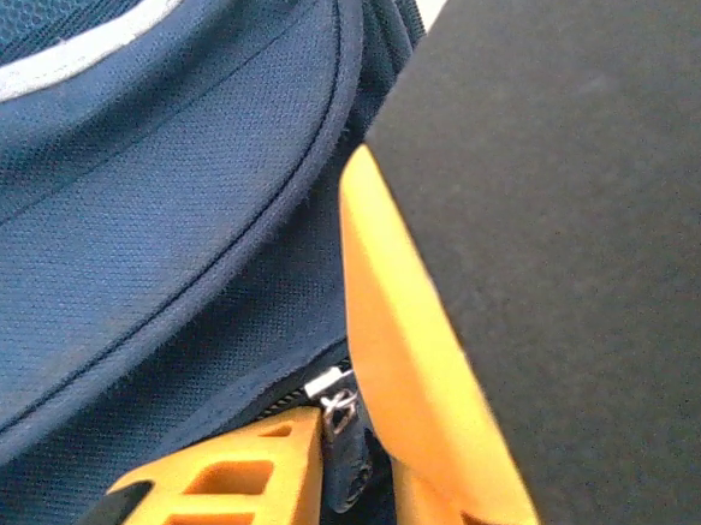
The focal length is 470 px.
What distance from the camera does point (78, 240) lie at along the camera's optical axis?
0.297ft

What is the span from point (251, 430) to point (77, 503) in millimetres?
41

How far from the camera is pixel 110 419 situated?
90mm

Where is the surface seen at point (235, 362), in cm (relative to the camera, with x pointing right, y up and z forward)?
(-2.4, -2.1, 10.0)

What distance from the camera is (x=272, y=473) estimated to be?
6.8 centimetres

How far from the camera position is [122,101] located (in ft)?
0.309

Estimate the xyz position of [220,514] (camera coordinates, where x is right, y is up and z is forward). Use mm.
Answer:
(-16, -32, 60)

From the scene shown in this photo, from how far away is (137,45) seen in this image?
0.095 m

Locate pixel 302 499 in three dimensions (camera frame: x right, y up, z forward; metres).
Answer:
(-0.006, -0.031, 0.063)

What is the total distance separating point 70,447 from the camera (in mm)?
88

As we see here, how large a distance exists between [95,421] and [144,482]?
0.102 ft

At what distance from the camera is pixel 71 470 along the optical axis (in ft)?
0.290

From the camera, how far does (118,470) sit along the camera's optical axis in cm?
9.2

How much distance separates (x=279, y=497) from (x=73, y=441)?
0.050 metres

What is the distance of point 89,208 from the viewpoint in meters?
0.092
